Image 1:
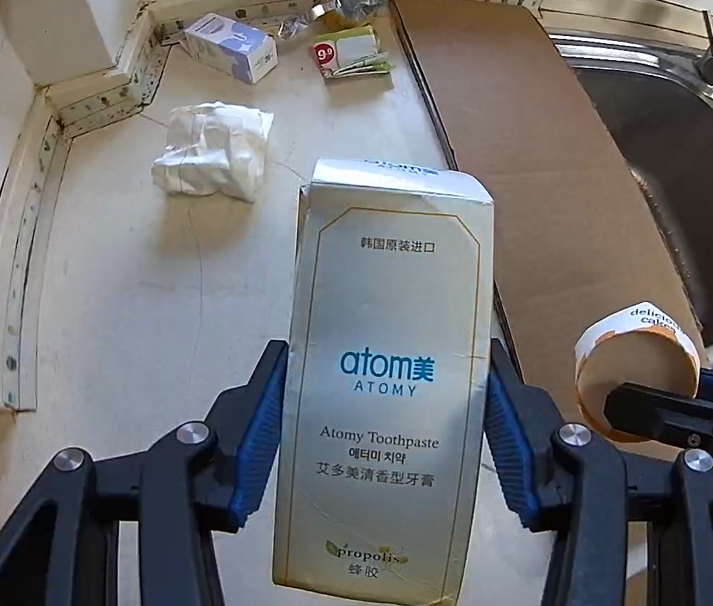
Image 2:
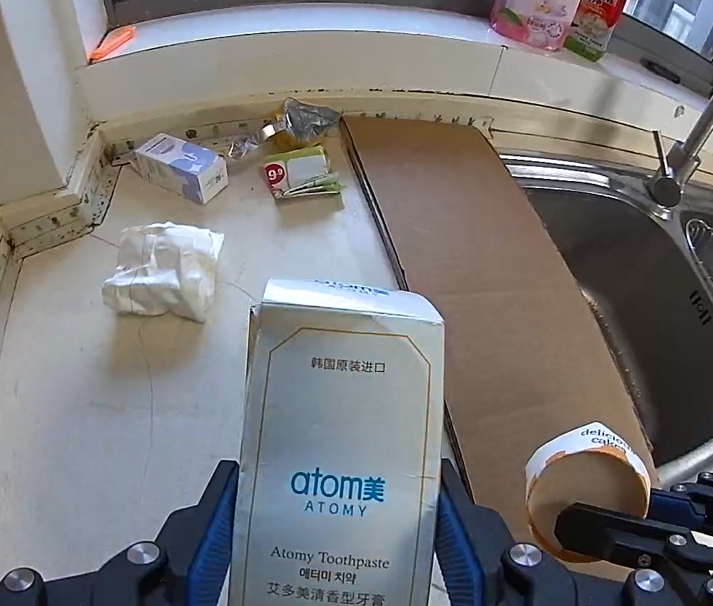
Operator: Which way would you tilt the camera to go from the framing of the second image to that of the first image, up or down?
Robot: Down.
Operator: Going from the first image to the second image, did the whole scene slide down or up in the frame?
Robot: Down.
